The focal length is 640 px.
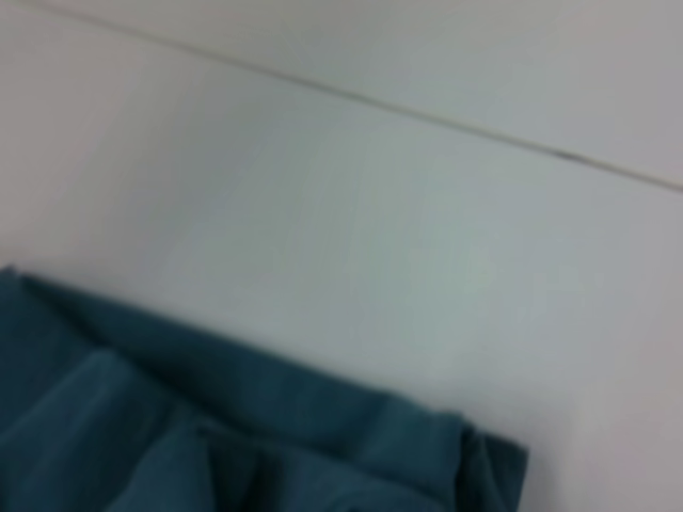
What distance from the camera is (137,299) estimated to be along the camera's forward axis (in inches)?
11.17

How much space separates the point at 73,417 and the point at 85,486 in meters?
0.026

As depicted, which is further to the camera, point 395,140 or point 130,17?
point 130,17

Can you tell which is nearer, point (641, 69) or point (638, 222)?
point (638, 222)

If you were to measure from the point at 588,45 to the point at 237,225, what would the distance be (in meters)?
0.210

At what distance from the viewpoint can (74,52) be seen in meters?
0.372

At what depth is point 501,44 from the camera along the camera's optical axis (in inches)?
13.86

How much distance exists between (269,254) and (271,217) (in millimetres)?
21

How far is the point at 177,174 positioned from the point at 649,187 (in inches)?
8.78

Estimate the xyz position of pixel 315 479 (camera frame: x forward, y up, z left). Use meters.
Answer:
(0.233, -0.079, 0.012)

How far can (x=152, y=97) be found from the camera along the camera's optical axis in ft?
1.145

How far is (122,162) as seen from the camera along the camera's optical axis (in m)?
0.327

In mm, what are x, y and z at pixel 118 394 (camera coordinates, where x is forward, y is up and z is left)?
(248, -51, 87)

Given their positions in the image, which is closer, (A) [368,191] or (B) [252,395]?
(B) [252,395]

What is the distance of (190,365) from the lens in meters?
0.265

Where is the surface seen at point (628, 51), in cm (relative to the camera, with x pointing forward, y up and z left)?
(34.3, 10.9, -14.7)

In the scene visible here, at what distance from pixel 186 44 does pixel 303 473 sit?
252 millimetres

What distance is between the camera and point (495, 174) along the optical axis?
0.307 meters

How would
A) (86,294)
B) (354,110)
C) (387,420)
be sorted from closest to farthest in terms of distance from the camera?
(387,420) < (86,294) < (354,110)

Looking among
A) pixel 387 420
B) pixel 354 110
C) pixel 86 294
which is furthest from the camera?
pixel 354 110

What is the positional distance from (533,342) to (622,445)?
0.049 meters

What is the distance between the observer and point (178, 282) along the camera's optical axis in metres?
0.287

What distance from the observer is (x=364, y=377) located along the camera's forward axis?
25.9cm
